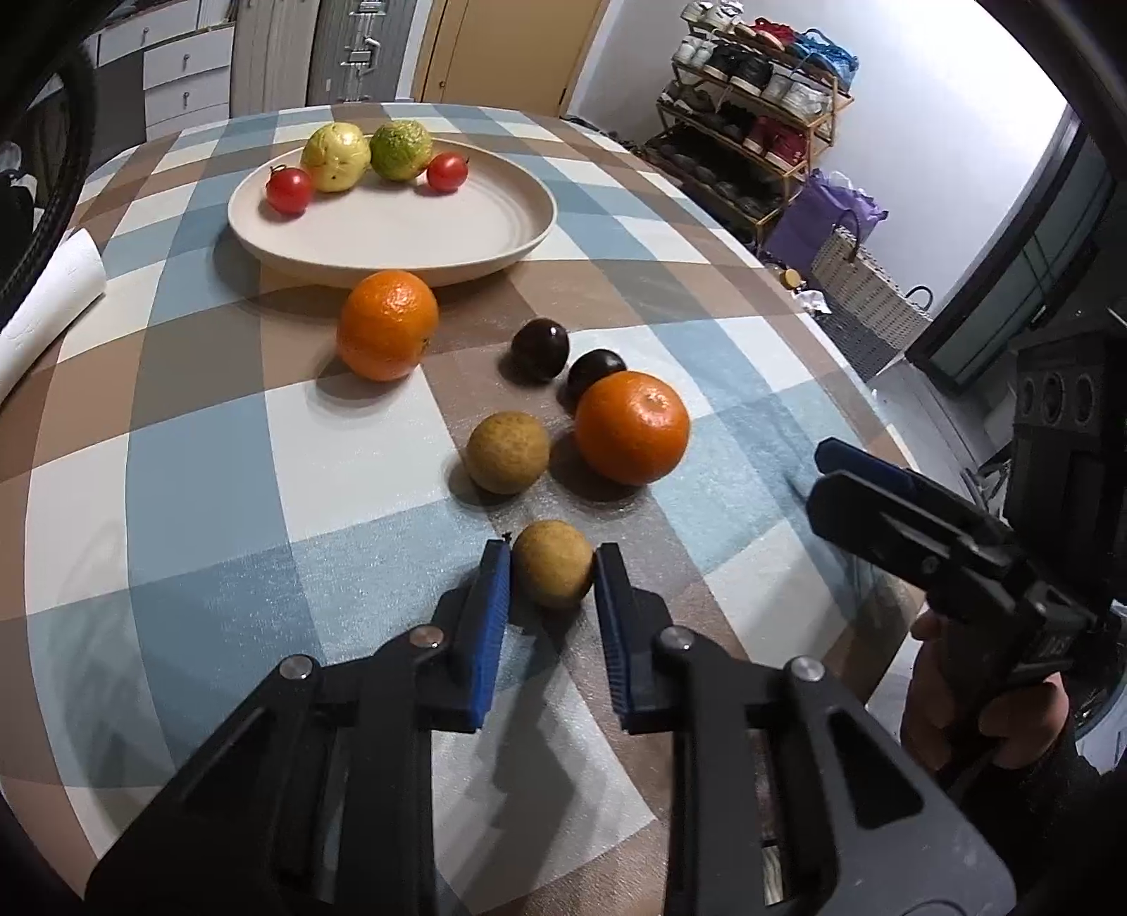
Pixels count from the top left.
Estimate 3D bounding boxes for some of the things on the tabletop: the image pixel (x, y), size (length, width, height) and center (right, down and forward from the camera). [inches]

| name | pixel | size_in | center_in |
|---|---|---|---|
| dark round fruit | [540, 349] | [0.9, 0.7, 0.8] | [-0.4, -1.7, 7.0] |

